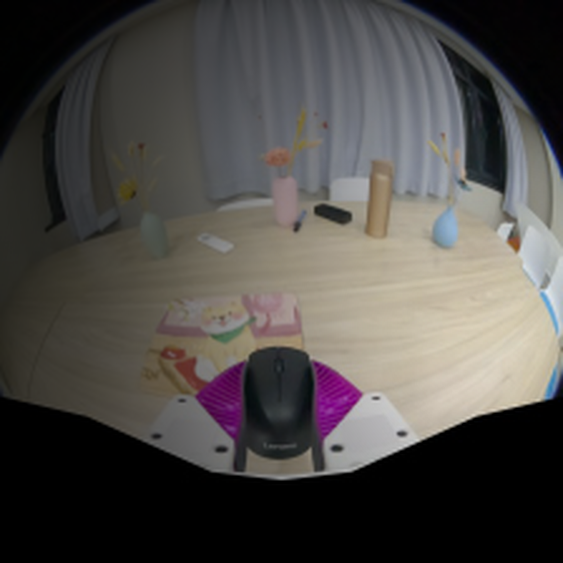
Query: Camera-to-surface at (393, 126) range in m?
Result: 0.905 m, roughly.
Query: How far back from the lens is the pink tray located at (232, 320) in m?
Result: I'd estimate 0.361 m.
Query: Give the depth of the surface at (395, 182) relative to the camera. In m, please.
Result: It's about 1.108 m away.
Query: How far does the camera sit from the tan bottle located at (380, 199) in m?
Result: Around 0.494 m.
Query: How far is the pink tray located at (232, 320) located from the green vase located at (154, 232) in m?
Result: Around 0.335 m.
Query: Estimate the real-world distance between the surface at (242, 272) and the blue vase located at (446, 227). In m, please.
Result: About 0.556 m, straight-line.
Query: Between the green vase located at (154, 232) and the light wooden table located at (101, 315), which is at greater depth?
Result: the green vase
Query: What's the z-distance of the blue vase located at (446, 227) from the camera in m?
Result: Approximately 0.469 m.
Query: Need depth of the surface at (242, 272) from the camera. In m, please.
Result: I'd estimate 0.470 m.
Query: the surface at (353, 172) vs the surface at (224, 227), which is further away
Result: The more distant is the surface at (353, 172).
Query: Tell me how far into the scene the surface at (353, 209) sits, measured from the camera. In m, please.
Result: 0.737 m.
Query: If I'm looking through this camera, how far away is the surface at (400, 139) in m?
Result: It's about 0.906 m away.
